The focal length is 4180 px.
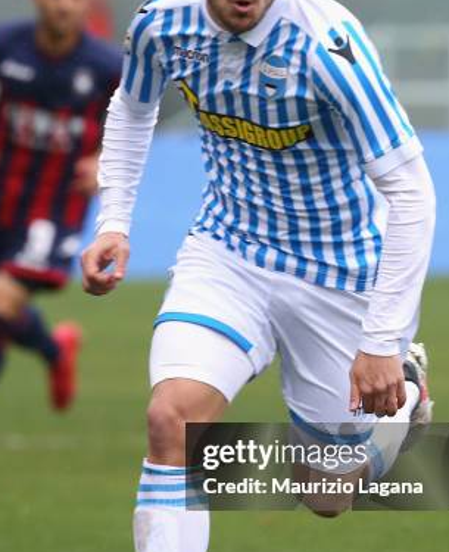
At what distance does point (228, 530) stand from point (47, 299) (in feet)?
74.9

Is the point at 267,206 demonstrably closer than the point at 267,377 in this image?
Yes

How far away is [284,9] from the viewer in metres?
10.6

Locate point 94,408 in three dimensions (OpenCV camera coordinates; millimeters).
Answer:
(-764, 782, 24629)

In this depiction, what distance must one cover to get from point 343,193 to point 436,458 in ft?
2.79

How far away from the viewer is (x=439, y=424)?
12143mm

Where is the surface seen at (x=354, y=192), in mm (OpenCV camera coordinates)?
(354, -229, 11412)

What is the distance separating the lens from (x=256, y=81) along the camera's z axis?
1071cm

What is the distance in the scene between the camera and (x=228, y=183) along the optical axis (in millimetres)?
11332

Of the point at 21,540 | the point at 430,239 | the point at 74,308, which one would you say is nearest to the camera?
the point at 430,239

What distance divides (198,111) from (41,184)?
9710 mm

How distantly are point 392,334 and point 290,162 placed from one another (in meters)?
1.00

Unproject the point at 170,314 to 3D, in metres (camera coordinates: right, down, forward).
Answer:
(-0.14, 0.10, 10.99)

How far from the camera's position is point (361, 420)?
11.9 m

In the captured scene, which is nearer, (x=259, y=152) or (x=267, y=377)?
(x=259, y=152)

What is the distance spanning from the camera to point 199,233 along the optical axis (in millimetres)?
11525

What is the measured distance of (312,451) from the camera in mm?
11834

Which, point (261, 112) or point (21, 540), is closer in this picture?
point (261, 112)

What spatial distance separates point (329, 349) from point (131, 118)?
33.2 inches

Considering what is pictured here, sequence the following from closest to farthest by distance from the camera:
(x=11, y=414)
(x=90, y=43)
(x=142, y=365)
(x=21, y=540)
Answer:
(x=21, y=540) → (x=90, y=43) → (x=11, y=414) → (x=142, y=365)

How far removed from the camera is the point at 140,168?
1176 centimetres

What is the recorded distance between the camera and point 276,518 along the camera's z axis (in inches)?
691

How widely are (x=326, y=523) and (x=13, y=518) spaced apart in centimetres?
128
